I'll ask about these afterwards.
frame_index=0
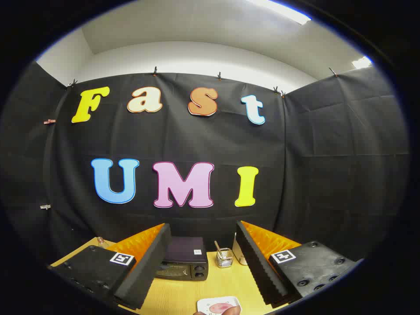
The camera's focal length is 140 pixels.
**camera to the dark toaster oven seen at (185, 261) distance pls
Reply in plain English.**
It's roughly 38.1cm from the lens.

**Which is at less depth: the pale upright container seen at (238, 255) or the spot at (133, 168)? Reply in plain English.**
The nearer one is the pale upright container seen at (238, 255).

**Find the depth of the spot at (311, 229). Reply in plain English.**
64.1cm, roughly.

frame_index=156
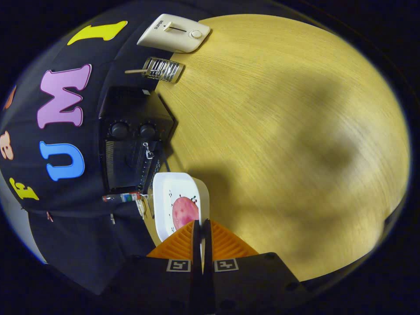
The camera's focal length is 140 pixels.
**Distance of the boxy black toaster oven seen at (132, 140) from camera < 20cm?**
no

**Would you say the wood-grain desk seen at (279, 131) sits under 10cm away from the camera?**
no

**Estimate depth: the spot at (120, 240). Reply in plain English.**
Approximately 73.7cm.

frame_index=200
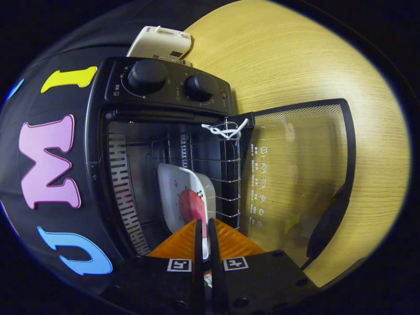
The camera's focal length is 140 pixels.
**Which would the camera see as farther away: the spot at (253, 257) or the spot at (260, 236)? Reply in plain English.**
The spot at (260, 236) is deeper.

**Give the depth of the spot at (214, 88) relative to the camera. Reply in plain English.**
The camera is 13.5cm from the spot at (214, 88).

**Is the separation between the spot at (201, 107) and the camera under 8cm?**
no

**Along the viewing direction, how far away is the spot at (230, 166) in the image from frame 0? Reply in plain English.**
Close to 89.4cm.

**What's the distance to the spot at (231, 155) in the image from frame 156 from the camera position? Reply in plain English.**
Its depth is about 23.3cm.

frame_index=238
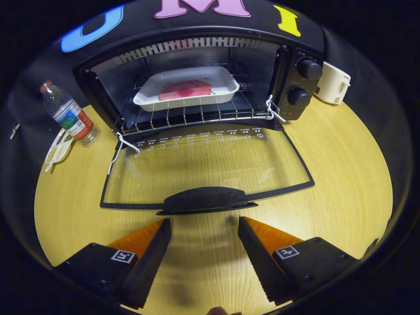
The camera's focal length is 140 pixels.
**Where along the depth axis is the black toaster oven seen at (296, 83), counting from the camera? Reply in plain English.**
About 15.0cm.

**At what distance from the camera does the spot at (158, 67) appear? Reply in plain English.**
The spot at (158, 67) sits about 28.1cm away.

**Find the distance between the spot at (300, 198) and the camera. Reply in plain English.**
I'd estimate 17.1cm.

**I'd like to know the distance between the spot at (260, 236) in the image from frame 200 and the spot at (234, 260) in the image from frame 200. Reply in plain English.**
16.3cm or so.

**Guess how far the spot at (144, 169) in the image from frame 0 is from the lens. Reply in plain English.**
Estimated at 76.3cm.

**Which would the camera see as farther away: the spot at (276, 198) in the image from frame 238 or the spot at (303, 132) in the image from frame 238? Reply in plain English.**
The spot at (303, 132) in the image from frame 238 sits farther back.

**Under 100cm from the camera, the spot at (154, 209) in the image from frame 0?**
yes

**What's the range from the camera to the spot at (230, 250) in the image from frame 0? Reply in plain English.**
Maybe 63.7cm.

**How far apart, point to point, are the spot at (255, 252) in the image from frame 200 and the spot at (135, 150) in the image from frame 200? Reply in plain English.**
Roughly 30.7cm.

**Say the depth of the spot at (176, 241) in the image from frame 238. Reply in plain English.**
Roughly 14.9cm from the viewpoint.

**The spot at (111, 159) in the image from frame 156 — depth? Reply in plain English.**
That's 31.0cm.

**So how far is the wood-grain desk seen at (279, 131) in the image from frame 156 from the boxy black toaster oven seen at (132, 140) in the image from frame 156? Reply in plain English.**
About 28.9cm, straight-line.

